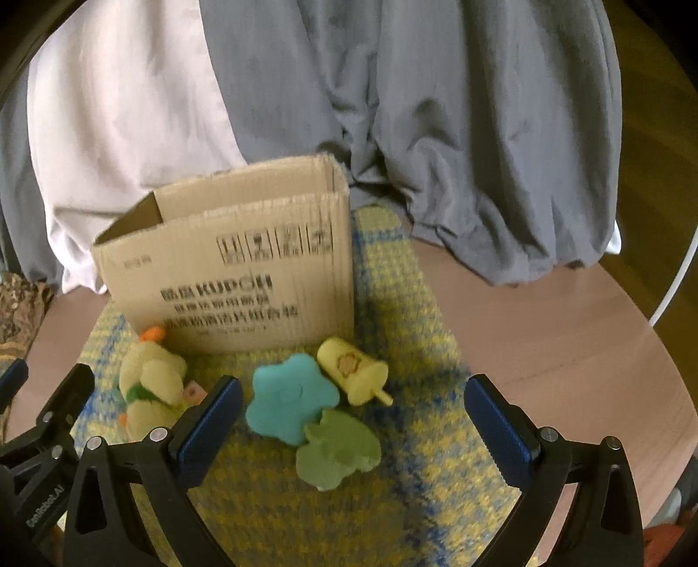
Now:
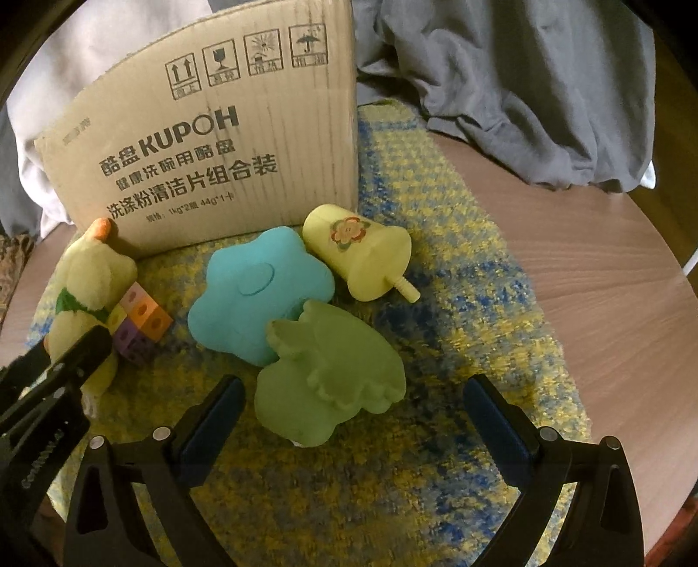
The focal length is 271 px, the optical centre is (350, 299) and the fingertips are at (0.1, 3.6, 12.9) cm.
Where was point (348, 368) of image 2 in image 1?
[349, 449]
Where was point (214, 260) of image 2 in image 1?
[258, 375]
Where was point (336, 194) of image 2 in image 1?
[339, 327]
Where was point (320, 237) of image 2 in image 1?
[329, 365]
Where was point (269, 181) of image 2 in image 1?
[293, 321]
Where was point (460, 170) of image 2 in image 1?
[433, 284]
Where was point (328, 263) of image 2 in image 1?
[335, 381]
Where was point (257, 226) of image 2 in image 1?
[282, 345]
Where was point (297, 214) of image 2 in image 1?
[311, 339]
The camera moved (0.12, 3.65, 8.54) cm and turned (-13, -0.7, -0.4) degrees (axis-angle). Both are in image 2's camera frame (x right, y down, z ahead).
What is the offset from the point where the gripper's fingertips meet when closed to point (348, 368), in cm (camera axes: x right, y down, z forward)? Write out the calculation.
Same point in image 1: (349, 449)
Lens distortion: too large to triangulate
Depth ≈ 9.4 cm
Right of the camera = (x - centre x) × depth / focal length = (348 - 350) × 9.4 / 271 = -0.1 cm
Down from the camera = (y - centre y) × depth / focal length = (368 - 299) × 9.4 / 271 = 2.4 cm
From the fingertips = (right, down, depth) - fingertips = (-0.1, 2.4, 9.4) - (0.1, 3.6, 12.9) = (-0.2, -1.2, -3.5) cm
Between the fingers? no
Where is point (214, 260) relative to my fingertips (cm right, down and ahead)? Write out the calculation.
Same point in image 1: (258, 375)
Lens distortion: large, but it mostly cancels out here
Without the rotation = (258, 375) rotated by (13, 0.7, 0.4) degrees = (265, 311)
Parallax in x = 265 - 214 = 51 px
Pixels from centre = 265 - 350 = -85 px
Depth = (focal length × move right - pixels from centre × move ahead) / parallax = (271 × 0.12 - (-85) × 8.54) / 51 = (32.52 - (-725.9)) / 51 = 758.42 / 51 = 14.9 cm
Right of the camera ≈ -8.3 cm
Down from the camera ≈ -2.4 cm
From the fingertips = (right, down, depth) - fingertips = (-8.3, -2.4, 14.9) - (0.1, 3.6, 12.9) = (-8.4, -6.0, 2.0) cm
Between the fingers? no
